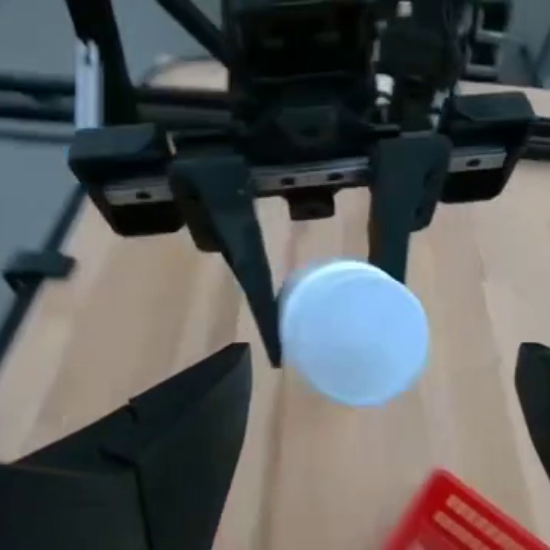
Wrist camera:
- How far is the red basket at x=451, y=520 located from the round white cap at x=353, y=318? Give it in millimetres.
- 266 mm
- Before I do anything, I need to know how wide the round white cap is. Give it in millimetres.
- 38 mm
